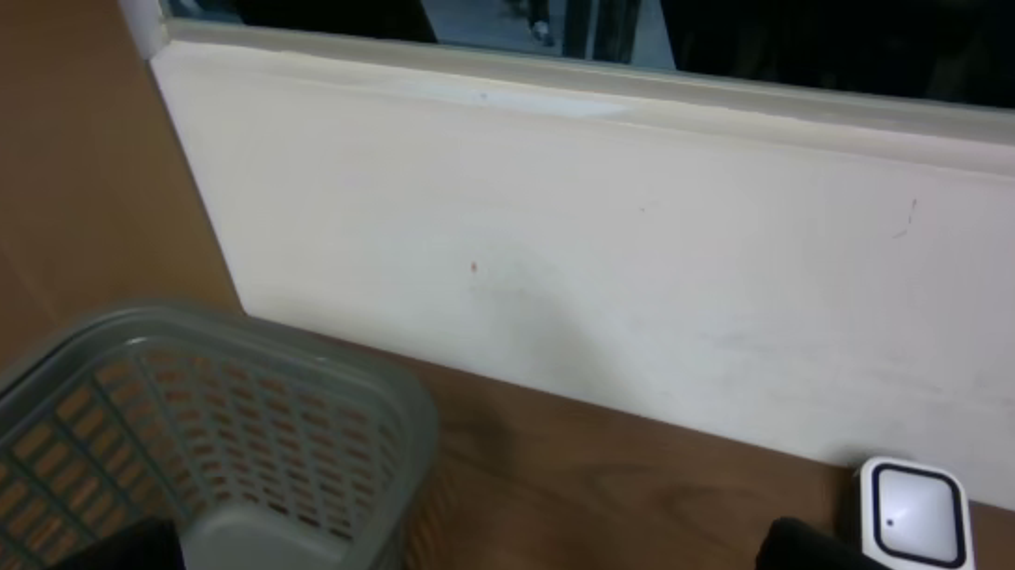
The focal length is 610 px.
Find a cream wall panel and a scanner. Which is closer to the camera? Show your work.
Cream wall panel: at (611, 280), depth ≈ 60.7 cm
Scanner: at (917, 522), depth ≈ 53.6 cm
Compare the depths: 53.6 < 60.7
Answer: scanner
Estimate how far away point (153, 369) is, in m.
0.47
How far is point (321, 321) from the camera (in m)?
0.82
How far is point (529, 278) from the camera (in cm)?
64.3
